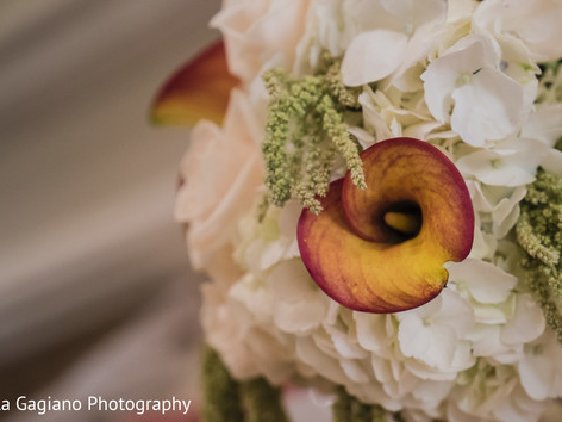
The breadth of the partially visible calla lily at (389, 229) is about 59 mm.
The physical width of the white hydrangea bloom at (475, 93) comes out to 35 mm.
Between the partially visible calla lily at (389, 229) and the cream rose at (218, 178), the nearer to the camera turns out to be the partially visible calla lily.
